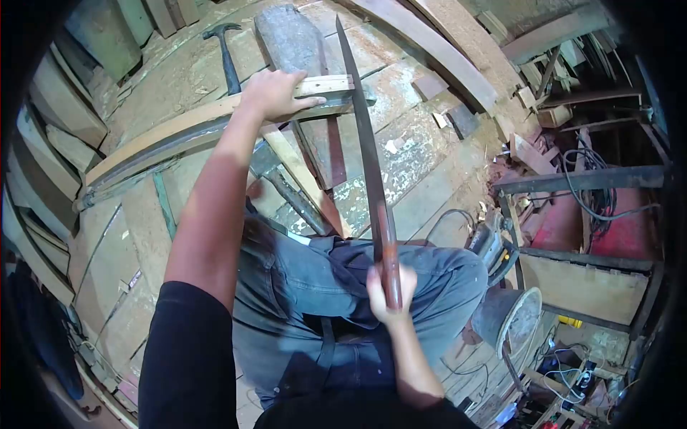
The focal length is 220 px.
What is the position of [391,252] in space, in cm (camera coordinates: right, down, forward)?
(6.9, 4.4, 29.2)

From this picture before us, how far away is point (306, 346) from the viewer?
1.118ft

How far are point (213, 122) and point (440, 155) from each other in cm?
60.4

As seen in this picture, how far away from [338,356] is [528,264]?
0.770 m

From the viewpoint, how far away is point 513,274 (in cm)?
65.8

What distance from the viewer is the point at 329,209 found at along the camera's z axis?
1.705ft

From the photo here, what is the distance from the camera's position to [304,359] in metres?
0.331

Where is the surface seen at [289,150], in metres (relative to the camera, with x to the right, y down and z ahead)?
(-0.117, -0.157, 0.478)

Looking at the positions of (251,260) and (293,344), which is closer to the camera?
(251,260)

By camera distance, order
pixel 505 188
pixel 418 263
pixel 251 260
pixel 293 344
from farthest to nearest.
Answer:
pixel 505 188 > pixel 418 263 > pixel 293 344 > pixel 251 260

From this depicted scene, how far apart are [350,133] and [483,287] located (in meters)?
0.449

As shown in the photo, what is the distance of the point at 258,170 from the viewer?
0.465 meters

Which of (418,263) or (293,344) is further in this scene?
(418,263)

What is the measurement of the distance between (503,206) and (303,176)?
67.7 centimetres

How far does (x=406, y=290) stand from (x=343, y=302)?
17.2cm

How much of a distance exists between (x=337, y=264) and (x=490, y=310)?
0.573 meters

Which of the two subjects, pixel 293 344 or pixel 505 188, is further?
pixel 505 188

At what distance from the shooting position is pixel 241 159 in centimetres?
24.0

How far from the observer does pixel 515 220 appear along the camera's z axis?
24.05 inches

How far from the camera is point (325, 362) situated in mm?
332

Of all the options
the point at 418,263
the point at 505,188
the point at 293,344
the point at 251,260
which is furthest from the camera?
the point at 505,188

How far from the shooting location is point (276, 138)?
0.465 m

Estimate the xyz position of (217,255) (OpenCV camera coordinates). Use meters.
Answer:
(-0.116, 0.034, 0.183)
